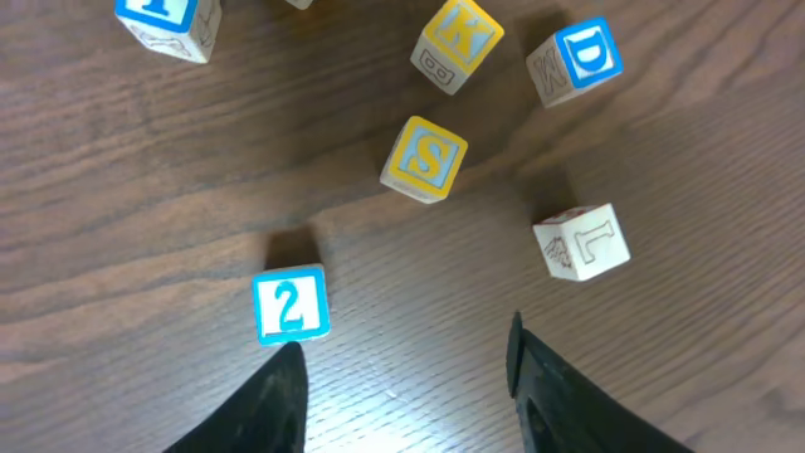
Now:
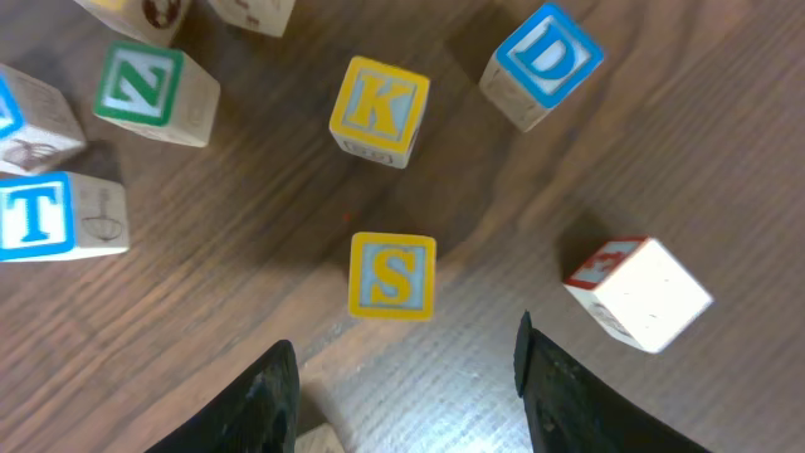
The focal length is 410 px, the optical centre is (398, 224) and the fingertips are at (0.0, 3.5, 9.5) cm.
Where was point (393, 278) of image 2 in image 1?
[428, 158]
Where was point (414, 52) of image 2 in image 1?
[493, 11]
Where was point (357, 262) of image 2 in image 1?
[407, 136]
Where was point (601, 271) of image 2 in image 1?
[567, 216]
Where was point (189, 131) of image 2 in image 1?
out of view
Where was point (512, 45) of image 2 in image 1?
[568, 34]
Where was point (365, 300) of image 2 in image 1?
[403, 166]
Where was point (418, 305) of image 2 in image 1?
[439, 184]
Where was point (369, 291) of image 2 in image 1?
[408, 160]
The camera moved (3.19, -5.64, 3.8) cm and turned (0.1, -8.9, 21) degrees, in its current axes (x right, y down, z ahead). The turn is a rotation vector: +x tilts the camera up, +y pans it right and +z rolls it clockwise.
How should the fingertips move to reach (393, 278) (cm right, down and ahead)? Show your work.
In image 1: (428, 158)
Lens distortion: small
Without the rotation = (428, 158) rotated by (-0.1, 8.9, -21) degrees = (465, 139)
Shift in y = 139 - 278 = -139 px
Pixels from centre = 139 - 224 = -85 px
Depth = (focal length * move down - pixels from centre * move ahead) / shift = (410 * (-5.64) - (-85) * 3.8) / (-139) = (-2312.4 - (-323)) / (-139) = -1989.4 / (-139) = 14.3 cm
Right of the camera = (x - centre x) * depth / focal length = (393 - 398) * 14.3 / 410 = -0.2 cm
Down from the camera = (y - centre y) * depth / focal length = (278 - 224) * 14.3 / 410 = 1.9 cm
From the fingertips = (right, down, depth) - fingertips = (-0.2, 1.9, 14.3) - (0.0, 3.5, 9.5) = (-0.2, -1.6, 4.8) cm
Would closing now pinch that exact spot? no
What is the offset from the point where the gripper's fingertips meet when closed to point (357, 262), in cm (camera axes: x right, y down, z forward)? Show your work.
In image 1: (407, 136)
Lens distortion: small
Without the rotation = (407, 136) rotated by (-0.1, 8.9, -21) degrees = (437, 127)
Shift in y = 127 - 262 = -135 px
Pixels from centre = 127 - 224 = -97 px
Depth = (focal length * move down - pixels from centre * move ahead) / shift = (410 * (-5.64) - (-97) * 3.8) / (-135) = (-2312.4 - (-368.6)) / (-135) = -1943.8 / (-135) = 14.4 cm
Right of the camera = (x - centre x) * depth / focal length = (357 - 398) * 14.4 / 410 = -1.4 cm
Down from the camera = (y - centre y) * depth / focal length = (262 - 224) * 14.4 / 410 = 1.3 cm
From the fingertips = (right, down, depth) - fingertips = (-1.4, 1.3, 14.4) - (0.0, 3.5, 9.5) = (-1.4, -2.2, 4.9) cm
Would closing now pinch that exact spot? no
